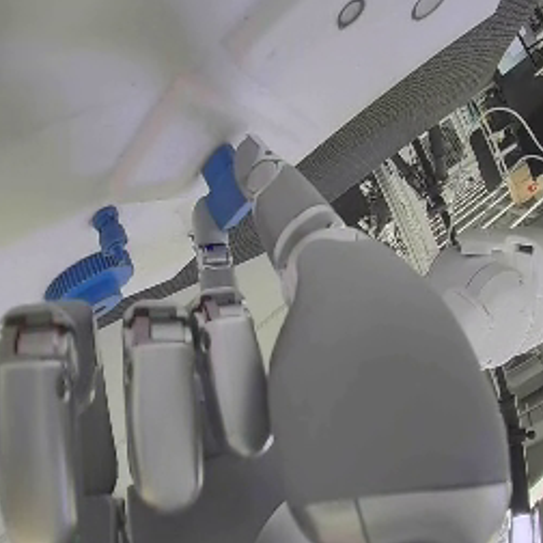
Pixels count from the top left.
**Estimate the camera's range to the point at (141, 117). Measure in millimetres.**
The depth is 90 millimetres.

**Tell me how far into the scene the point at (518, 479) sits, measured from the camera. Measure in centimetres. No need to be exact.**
It's roughly 44 centimetres from the lens.

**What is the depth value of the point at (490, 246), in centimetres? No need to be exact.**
It's 22 centimetres away.

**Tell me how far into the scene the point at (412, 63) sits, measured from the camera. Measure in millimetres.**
The camera is 166 millimetres from the point at (412, 63).

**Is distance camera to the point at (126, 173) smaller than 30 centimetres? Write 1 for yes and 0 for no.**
1

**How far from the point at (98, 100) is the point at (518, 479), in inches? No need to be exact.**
I'd say 32 inches.

